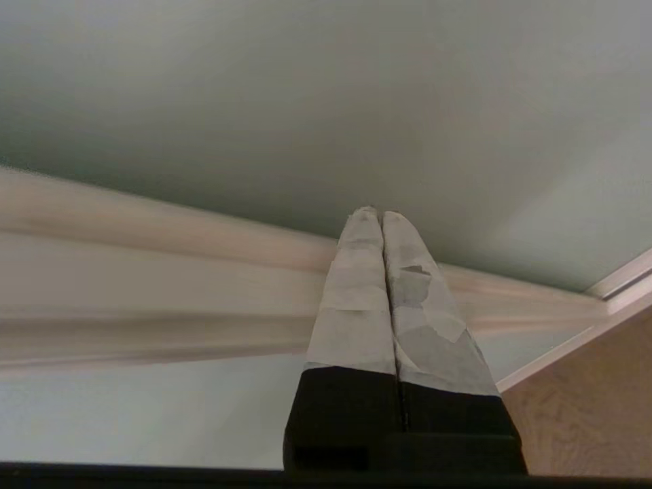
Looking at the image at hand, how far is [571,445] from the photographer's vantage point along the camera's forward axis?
0.64 meters

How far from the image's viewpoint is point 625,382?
24.09 inches

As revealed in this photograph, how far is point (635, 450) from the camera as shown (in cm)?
59.3

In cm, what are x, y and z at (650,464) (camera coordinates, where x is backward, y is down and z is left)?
(-58.1, 30.3, -44.7)

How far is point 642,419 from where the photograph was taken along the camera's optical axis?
1.950 feet

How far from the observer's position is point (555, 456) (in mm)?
647

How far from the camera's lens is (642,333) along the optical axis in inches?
23.92

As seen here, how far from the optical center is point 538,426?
667mm

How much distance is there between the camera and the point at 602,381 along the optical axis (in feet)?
2.06

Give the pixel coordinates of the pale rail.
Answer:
(104, 284)

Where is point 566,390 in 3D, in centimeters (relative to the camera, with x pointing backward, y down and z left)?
(-65.3, 22.4, -36.8)
